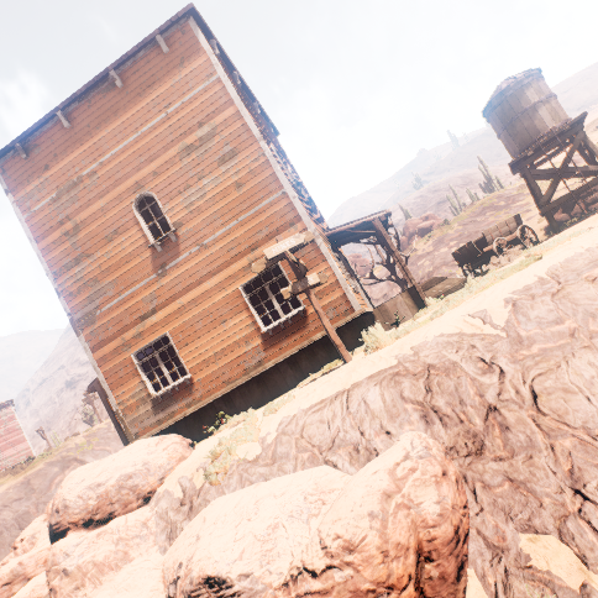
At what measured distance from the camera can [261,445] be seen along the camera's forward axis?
19.5ft

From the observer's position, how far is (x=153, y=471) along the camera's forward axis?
725cm

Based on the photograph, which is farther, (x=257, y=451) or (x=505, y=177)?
(x=505, y=177)

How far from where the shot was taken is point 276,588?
3.64m

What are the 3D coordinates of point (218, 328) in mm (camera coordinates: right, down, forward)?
(-2323, 872, 11742)

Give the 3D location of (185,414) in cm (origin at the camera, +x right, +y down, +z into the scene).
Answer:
(-328, 341, 1180)

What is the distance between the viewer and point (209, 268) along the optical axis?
1186 cm

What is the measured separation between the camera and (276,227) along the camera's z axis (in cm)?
1137

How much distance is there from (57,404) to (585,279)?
82.1 m

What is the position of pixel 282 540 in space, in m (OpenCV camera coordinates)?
(-0.16, 2.52, 4.07)

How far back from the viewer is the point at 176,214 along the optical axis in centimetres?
1219

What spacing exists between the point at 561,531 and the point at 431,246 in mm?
30121

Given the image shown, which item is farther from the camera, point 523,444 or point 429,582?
point 523,444

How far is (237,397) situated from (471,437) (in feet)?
27.6

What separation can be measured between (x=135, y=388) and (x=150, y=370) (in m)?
0.69

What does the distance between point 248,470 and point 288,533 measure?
167 centimetres

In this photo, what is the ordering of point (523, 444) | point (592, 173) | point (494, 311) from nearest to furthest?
1. point (523, 444)
2. point (494, 311)
3. point (592, 173)

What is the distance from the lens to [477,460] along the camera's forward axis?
403cm

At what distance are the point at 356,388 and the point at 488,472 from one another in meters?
2.12

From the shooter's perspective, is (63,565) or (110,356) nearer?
(63,565)

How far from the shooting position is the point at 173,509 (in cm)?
629

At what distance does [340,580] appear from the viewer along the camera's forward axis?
10.6ft

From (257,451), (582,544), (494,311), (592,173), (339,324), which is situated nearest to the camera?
(582,544)
